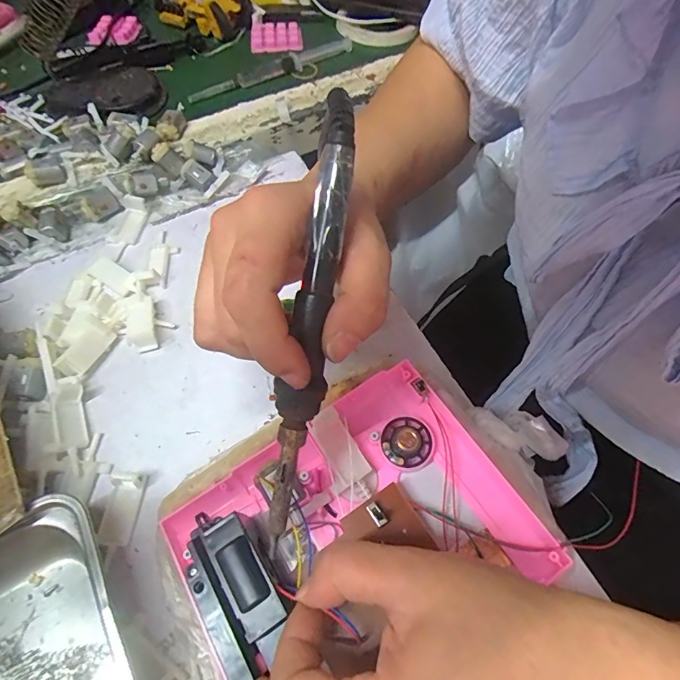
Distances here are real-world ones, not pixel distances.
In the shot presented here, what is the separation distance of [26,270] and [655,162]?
42.7 cm

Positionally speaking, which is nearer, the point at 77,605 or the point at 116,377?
the point at 77,605

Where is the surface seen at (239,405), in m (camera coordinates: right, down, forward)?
(-0.069, 0.045, 0.294)

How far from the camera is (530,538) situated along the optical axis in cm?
21.7

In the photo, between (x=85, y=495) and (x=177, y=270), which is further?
(x=177, y=270)

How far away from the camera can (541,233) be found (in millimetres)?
254

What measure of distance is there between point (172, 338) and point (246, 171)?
0.178 metres

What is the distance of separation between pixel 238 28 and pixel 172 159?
24.3 cm

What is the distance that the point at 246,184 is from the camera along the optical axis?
0.392 meters

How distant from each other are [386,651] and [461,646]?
0.027 metres

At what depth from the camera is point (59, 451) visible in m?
0.269

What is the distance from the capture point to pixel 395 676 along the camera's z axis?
5.35 inches

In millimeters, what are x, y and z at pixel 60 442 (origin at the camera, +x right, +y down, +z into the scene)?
(-176, 64, 270)

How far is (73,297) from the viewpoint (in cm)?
33.0

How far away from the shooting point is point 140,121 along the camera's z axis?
417 mm

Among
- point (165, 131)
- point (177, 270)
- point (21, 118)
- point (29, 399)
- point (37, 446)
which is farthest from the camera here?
point (21, 118)

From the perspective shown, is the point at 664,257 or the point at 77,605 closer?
the point at 664,257

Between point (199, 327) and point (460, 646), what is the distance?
0.156 meters

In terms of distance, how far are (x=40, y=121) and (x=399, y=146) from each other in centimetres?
38.1

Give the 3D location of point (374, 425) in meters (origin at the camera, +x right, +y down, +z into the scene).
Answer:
(0.020, 0.050, 0.253)

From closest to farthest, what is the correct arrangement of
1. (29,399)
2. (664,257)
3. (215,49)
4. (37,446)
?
1. (664,257)
2. (37,446)
3. (29,399)
4. (215,49)

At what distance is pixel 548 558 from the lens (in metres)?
0.210

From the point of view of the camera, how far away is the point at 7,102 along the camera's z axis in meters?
0.437
